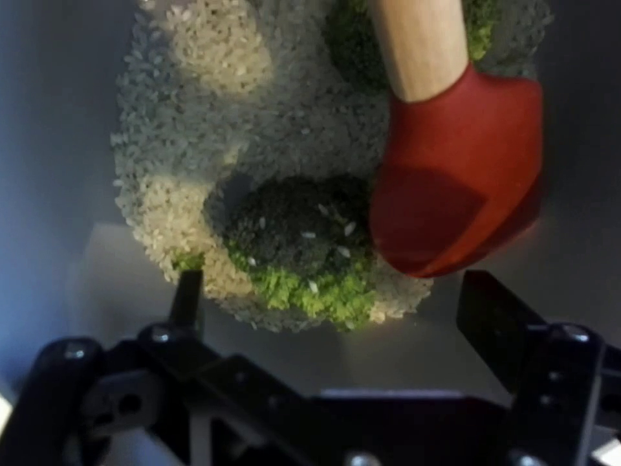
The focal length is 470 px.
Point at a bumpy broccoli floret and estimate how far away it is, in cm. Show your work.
Position in the image: (297, 238)
Edge pixels: (295, 177), (302, 309)
Span in pixels = sqrt((302 - 295)**2 + (309 - 177)**2) = 132 px
Real span ~ 5.2 cm
Distance from the camera = focal length * real span / span in pixels = 470 * 5.2 / 132 = 18.5 cm
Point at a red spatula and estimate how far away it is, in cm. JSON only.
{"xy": [455, 202], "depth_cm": 14.5}
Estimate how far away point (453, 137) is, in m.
0.131
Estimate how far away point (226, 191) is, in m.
0.194
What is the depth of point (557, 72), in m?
0.182
